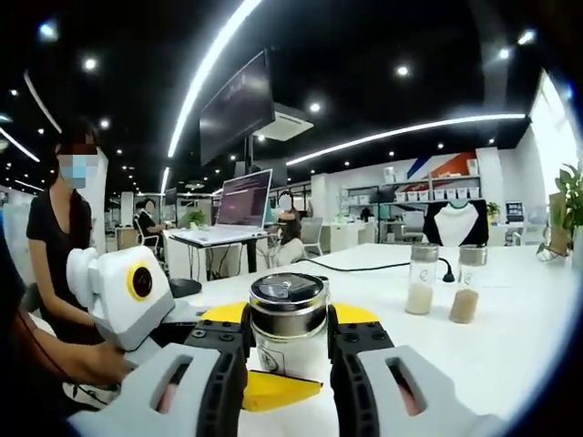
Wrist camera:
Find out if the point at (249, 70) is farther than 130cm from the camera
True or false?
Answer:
false
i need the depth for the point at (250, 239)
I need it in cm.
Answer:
around 64.7cm
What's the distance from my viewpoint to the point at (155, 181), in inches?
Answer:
around 220.4in
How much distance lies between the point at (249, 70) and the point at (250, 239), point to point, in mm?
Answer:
around 681mm
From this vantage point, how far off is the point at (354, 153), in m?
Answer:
around 5.329m
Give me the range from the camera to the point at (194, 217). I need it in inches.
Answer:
around 112.4in
